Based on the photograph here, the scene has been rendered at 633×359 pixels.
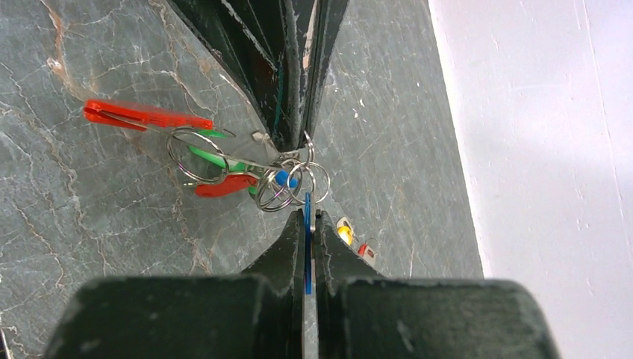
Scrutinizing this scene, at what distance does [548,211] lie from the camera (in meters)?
0.615

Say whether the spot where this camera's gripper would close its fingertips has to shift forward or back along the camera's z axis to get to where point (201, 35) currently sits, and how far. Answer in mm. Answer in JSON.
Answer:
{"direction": "back", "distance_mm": 29}

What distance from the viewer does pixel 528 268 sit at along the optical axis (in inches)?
25.60

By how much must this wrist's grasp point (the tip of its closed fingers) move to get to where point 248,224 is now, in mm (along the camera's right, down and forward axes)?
(-50, 17, 100)

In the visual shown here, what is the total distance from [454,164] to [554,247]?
9.72 inches

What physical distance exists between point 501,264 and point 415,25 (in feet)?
1.689

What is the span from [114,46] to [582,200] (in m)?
0.729

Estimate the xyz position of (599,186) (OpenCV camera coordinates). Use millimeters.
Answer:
(501, 10, 562)

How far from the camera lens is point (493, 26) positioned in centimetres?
61.8

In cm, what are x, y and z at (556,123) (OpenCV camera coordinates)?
(44.1, -10.4, 58.4)

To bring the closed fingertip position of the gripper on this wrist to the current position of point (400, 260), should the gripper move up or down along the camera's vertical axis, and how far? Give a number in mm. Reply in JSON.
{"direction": "down", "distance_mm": 87}

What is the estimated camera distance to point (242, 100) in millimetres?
262

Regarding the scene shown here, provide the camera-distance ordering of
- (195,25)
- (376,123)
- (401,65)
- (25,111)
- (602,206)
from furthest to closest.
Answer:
1. (602,206)
2. (401,65)
3. (376,123)
4. (25,111)
5. (195,25)

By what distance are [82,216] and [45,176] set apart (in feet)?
0.086

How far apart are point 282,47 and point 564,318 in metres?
0.785

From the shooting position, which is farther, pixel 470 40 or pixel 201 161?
pixel 470 40

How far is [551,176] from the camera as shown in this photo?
1.978ft

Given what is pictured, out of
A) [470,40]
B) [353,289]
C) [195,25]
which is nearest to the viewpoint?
[353,289]

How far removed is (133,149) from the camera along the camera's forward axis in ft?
0.638

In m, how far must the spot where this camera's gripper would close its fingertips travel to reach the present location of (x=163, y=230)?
0.107

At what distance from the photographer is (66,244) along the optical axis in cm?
16.4

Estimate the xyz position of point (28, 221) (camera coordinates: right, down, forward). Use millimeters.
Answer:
(-138, 19, 154)

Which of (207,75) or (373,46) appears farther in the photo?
(373,46)

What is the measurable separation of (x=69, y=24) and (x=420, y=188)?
45.0 centimetres

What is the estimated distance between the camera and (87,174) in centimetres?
17.5

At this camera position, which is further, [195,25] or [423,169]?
[423,169]

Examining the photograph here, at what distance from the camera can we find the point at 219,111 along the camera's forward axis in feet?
0.800
